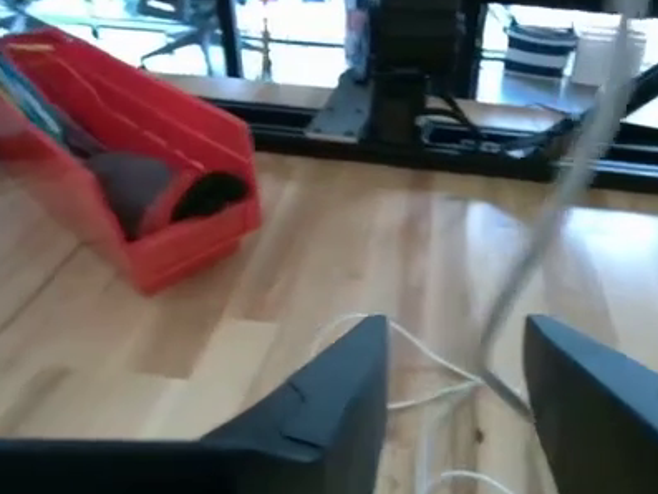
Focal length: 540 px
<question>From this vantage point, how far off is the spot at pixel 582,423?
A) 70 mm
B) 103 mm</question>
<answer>A</answer>
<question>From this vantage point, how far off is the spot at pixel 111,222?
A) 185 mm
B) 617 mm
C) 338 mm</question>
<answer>C</answer>
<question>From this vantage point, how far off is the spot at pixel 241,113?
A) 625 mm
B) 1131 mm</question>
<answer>A</answer>
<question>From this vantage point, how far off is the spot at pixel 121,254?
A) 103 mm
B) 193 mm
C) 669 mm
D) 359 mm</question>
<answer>D</answer>
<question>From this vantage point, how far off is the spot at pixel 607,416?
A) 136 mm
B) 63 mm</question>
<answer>B</answer>
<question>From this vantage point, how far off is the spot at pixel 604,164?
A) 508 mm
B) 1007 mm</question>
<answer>A</answer>
